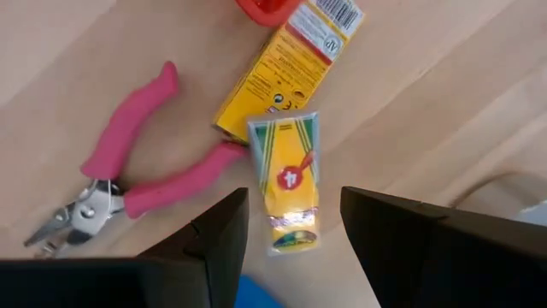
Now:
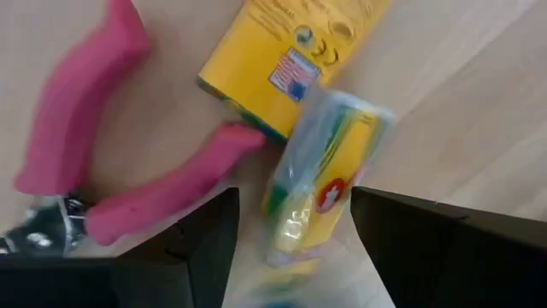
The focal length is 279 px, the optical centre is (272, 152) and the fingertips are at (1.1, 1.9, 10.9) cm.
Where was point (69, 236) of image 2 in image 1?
[109, 210]
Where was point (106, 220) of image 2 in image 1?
[137, 200]
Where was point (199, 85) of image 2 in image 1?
[214, 127]
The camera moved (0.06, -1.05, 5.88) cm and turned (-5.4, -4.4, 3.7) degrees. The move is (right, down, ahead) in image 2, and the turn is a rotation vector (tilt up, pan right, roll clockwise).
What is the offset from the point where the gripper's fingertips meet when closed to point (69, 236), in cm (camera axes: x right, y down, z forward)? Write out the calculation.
Match in image 1: (109, 210)
Lens distortion: small
Corrected for the turn = (109, 210) rotated by (5.4, 4.4, -3.7) degrees = (142, 190)
Parallax in x = 142 - 69 = 73 px
Pixels from centre = 142 - 272 = -130 px
Depth = (focal length * move right - pixels from centre * move ahead) / parallax = (279 * 0.06 - (-130) * 5.88) / 73 = (16.74 - (-764.4)) / 73 = 781.14 / 73 = 10.7 cm
Right of the camera = (x - centre x) * depth / focal length = (69 - 272) * 10.7 / 279 = -7.8 cm
Down from the camera = (y - centre y) * depth / focal length = (236 - 152) * 10.7 / 279 = 3.2 cm
Offset = (right, down, depth) - fingertips = (-7.8, 3.2, 10.7) - (1.1, 1.9, 10.9) = (-8.9, 1.3, -0.2) cm
Between the fingers? no
